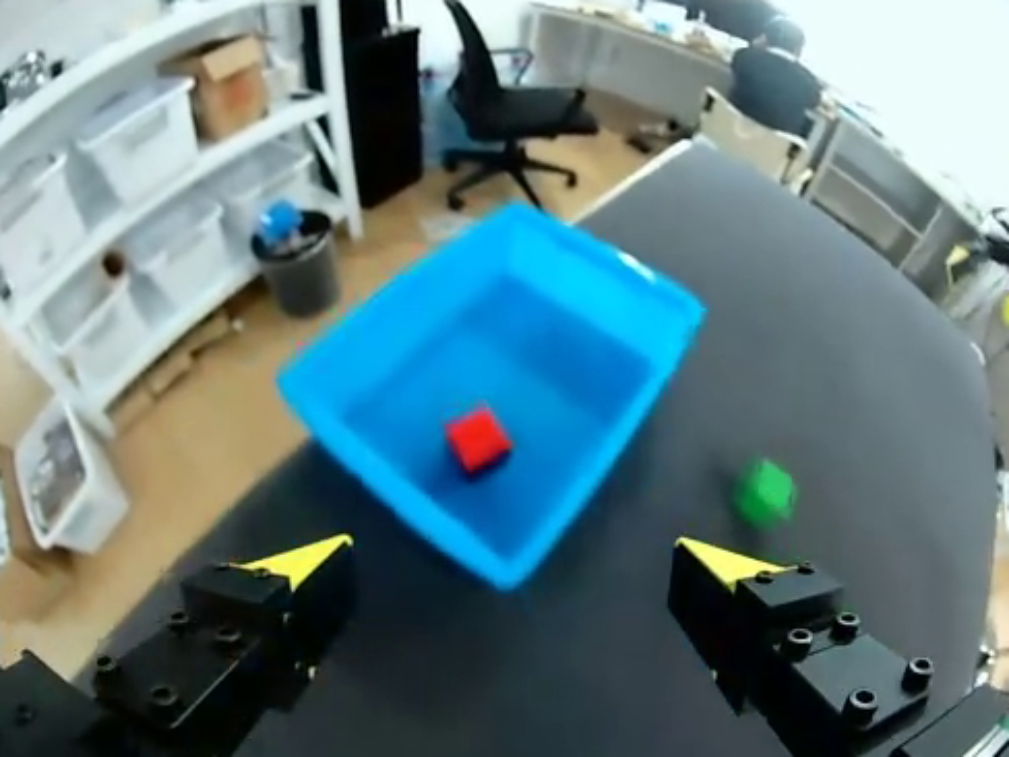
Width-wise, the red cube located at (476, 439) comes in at 3 centimetres.
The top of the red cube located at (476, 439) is 3 centimetres above the work surface.
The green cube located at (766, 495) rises 3 centimetres from the work surface.
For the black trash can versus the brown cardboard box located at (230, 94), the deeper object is the black trash can.
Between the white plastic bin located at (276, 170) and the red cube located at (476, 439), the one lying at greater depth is the white plastic bin.
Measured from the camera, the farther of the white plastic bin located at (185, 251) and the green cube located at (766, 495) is the white plastic bin.
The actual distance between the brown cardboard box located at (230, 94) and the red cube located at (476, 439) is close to 113 centimetres.
